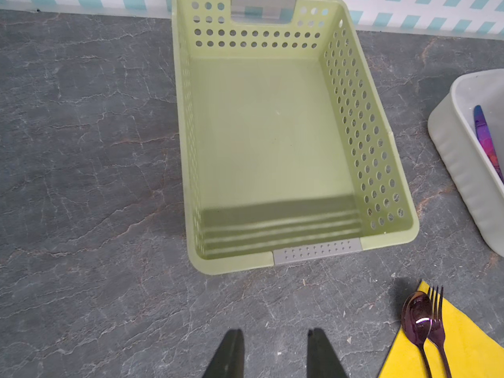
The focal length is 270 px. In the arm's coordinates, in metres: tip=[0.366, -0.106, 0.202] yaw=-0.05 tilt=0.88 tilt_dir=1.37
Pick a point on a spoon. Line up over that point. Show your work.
Spoon: at (416, 311)
Where the gripper would land: (237, 325)
Error right in the picture ≈ 0.194 m
Error up in the picture ≈ 0.012 m
Picture right, in the arm's axes = (cos(yaw), sin(yaw)) = (cos(-0.05), sin(-0.05)) = (0.999, -0.050)
Picture up, in the arm's axes = (-sin(yaw), cos(yaw)) = (0.050, 0.999)
Move = error right * picture right + error up * picture up = 0.194 * (0.999, -0.050) + 0.012 * (0.050, 0.999) = (0.194, 0.002) m
Goal = tip + move = (0.366, -0.106) + (0.194, 0.002) = (0.560, -0.104) m
Length of the move = sqrt(0.194^2 + 0.002^2) = 0.194 m
Lined up already (within 0.02 m)? 0.194 >= 0.02, so no
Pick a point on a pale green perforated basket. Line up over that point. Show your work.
Pale green perforated basket: at (294, 182)
Where the gripper would land: (237, 325)
Error right in the picture ≈ 0.063 m
Error up in the picture ≈ 0.150 m
Picture right, in the arm's axes = (cos(yaw), sin(yaw)) = (cos(-0.05), sin(-0.05)) = (0.999, -0.050)
Picture up, in the arm's axes = (-sin(yaw), cos(yaw)) = (0.050, 0.999)
Move = error right * picture right + error up * picture up = 0.063 * (0.999, -0.050) + 0.150 * (0.050, 0.999) = (0.070, 0.147) m
Goal = tip + move = (0.366, -0.106) + (0.070, 0.147) = (0.436, 0.041) m
Length of the move = sqrt(0.070^2 + 0.147^2) = 0.163 m
Lined up already (within 0.02 m)? 0.163 >= 0.02, so no
